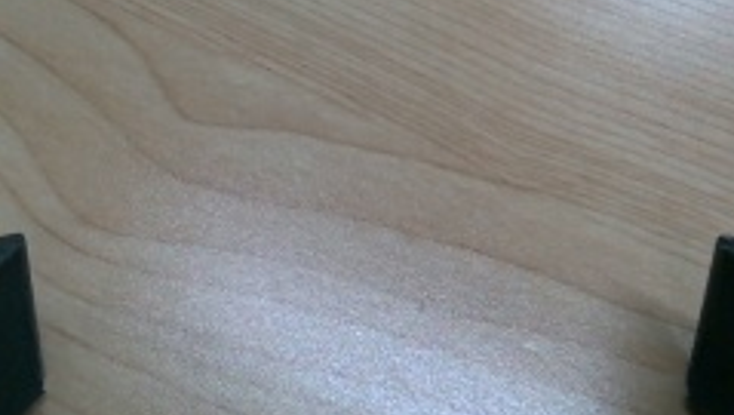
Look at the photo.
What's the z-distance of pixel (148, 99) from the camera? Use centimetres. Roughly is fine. roughly 12 centimeters
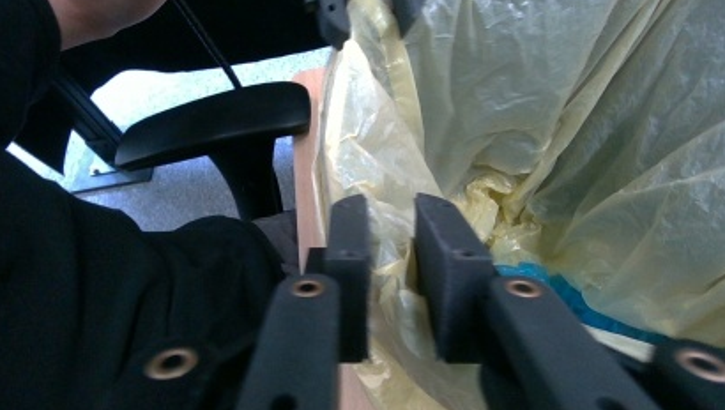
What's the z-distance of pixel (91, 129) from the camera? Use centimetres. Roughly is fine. roughly 131 centimeters
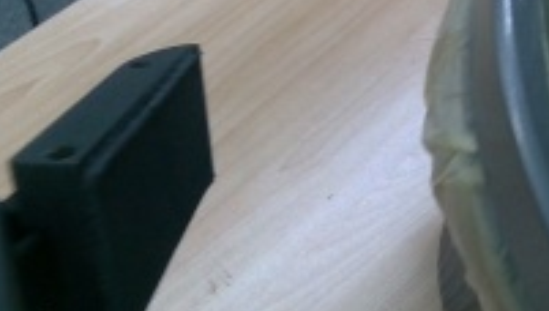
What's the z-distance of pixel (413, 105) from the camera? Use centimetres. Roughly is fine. roughly 42 centimeters
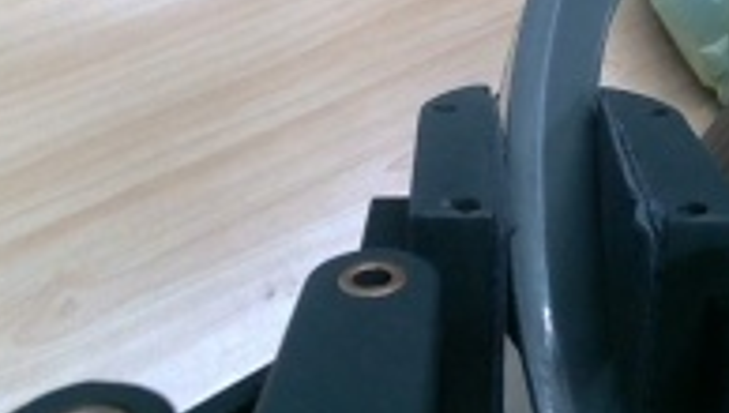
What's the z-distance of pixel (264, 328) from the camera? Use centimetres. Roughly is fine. roughly 38 centimeters
